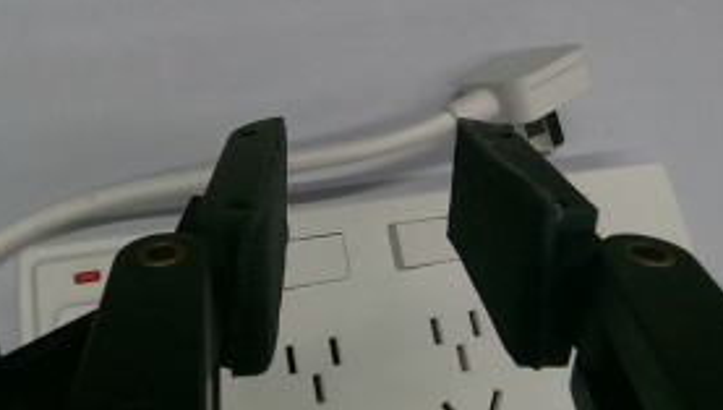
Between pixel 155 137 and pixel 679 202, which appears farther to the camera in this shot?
pixel 679 202

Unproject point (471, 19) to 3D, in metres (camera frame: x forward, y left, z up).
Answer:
(0.230, -0.045, 0.076)

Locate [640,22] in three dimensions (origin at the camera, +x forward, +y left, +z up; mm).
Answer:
(250, -123, 81)

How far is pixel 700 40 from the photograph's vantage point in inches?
10.07

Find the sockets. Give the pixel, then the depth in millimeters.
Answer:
(319, 385), 162 millimeters

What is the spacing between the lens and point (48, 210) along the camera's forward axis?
0.560ft

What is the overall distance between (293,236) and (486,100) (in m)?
0.082

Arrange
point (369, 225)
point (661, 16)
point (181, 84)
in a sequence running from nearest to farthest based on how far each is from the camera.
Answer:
point (369, 225) < point (181, 84) < point (661, 16)

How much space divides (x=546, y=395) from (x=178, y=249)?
14.0 centimetres

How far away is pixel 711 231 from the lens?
0.234 metres

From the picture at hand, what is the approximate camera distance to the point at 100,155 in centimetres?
18.4

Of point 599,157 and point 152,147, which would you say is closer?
point 152,147

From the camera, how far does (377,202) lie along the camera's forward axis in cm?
17.7

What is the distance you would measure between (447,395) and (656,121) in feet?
0.493

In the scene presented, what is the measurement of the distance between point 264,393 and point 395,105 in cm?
11.2

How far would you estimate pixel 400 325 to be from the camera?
17.1cm

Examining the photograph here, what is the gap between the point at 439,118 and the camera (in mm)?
192

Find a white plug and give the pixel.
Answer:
(528, 84)

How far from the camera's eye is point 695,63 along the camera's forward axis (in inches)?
9.92
